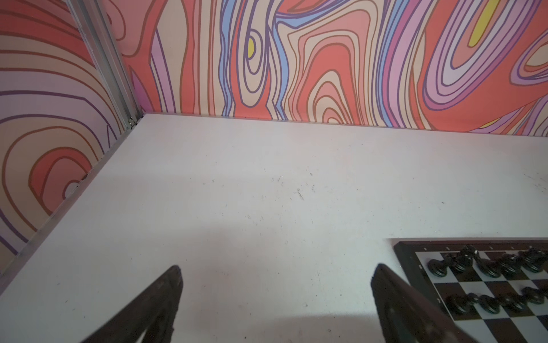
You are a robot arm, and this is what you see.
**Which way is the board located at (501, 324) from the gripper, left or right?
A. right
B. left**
A.

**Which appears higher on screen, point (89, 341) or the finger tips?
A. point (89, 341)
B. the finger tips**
B.

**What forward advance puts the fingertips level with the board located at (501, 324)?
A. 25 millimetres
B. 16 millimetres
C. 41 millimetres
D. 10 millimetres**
C.

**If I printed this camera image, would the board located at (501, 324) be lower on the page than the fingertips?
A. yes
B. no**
A.

